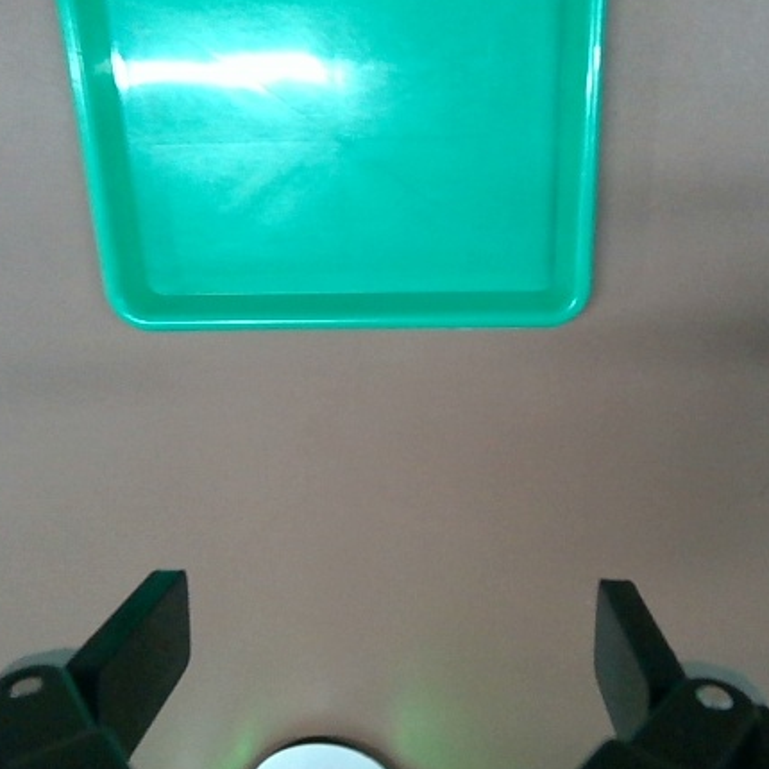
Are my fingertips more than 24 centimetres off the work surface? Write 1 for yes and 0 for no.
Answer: 1
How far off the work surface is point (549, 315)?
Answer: 2.6 centimetres
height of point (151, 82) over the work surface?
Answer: 0.0 centimetres
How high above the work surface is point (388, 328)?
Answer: 2.1 centimetres
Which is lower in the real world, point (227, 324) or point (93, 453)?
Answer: Point (93, 453)
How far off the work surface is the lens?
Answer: 49.1 centimetres
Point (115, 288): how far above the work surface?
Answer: 2.0 centimetres
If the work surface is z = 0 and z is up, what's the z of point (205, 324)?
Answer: 2.1 centimetres
